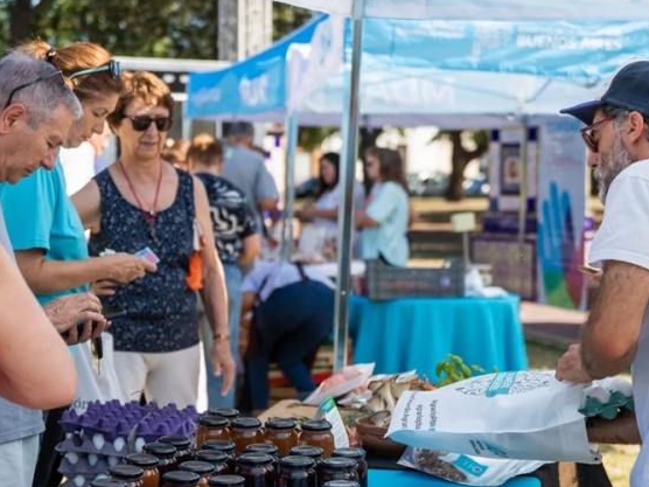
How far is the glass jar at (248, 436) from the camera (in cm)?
263.9
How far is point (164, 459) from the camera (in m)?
2.346
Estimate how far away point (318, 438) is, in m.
2.586
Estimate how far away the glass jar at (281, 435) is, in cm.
260.0
